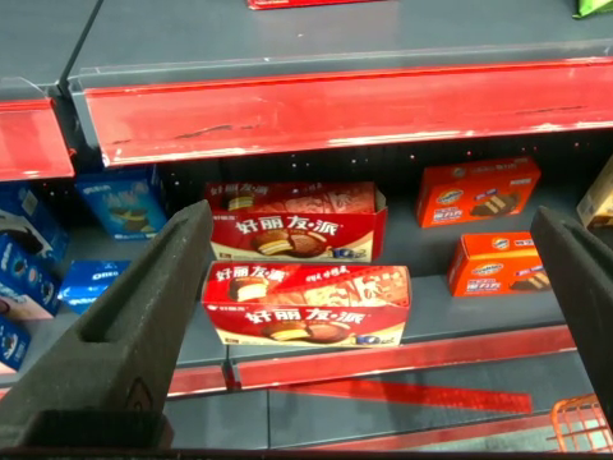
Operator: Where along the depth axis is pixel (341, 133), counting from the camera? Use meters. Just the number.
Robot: 0.257
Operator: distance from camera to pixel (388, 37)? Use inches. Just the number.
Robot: 9.4
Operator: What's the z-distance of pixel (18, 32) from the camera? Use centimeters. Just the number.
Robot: 27.1
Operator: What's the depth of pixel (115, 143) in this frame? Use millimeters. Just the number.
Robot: 246
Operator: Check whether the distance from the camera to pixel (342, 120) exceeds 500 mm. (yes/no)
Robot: no
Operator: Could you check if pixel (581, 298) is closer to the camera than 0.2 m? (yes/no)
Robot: yes
